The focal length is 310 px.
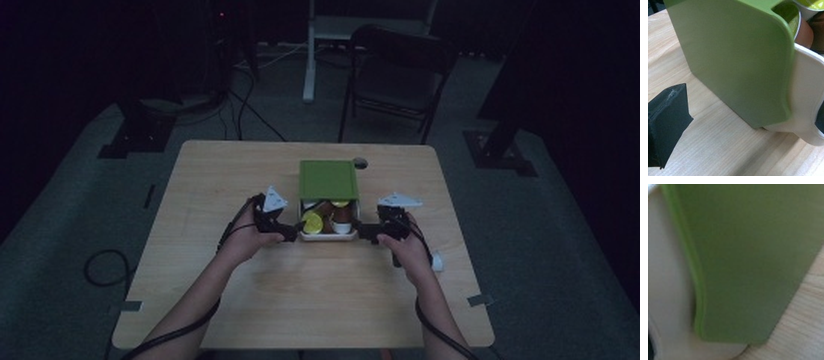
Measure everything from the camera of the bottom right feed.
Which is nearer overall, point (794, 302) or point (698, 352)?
point (698, 352)

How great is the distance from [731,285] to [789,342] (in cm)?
7.2

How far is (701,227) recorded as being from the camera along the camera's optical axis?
70 millimetres

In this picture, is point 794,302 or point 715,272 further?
point 794,302

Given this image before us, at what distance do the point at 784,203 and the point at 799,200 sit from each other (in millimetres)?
15

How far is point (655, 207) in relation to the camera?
2.57 inches

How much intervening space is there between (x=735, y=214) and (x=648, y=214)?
33 mm

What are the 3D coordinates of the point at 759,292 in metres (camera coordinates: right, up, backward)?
(0.010, -0.009, -0.131)

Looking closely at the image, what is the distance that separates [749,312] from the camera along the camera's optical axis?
0.128 meters

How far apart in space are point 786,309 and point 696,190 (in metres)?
0.118

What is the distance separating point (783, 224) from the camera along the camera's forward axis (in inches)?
5.00

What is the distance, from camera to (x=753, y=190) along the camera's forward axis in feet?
0.315

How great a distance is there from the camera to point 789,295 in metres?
0.169

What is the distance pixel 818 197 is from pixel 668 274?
0.105m

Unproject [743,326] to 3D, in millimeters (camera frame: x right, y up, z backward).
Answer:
(3, -23, -128)

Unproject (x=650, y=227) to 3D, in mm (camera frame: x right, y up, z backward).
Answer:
(-18, 9, -67)

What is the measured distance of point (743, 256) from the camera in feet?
0.349

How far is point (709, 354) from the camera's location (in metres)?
0.132

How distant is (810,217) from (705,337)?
0.092 m

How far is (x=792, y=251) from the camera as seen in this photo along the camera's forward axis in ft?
0.485

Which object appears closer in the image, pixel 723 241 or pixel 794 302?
pixel 723 241
